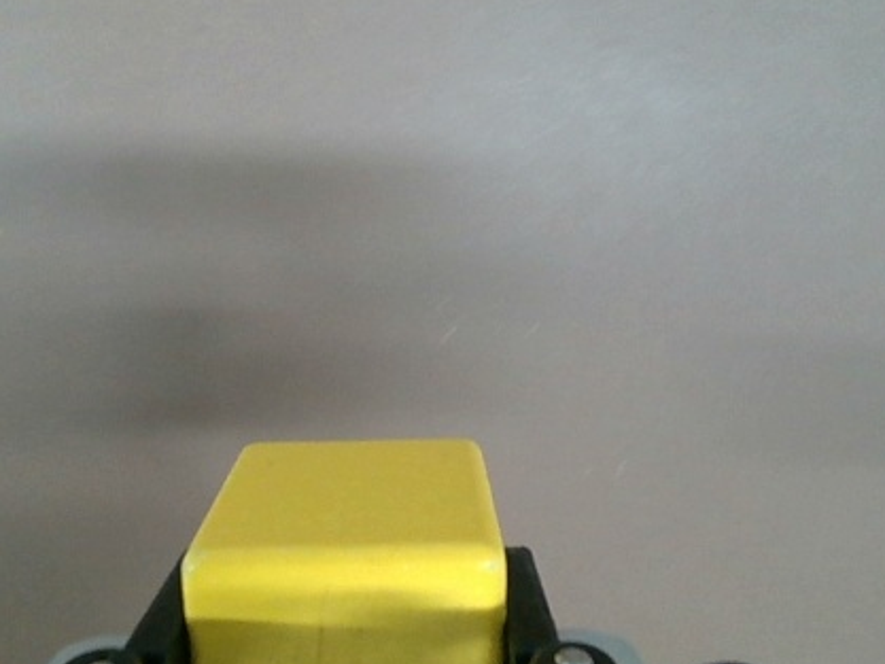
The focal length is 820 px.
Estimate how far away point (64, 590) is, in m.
0.399
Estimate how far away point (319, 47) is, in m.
0.359
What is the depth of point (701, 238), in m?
0.366
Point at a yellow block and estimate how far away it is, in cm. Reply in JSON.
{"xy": [346, 561], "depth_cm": 12.8}
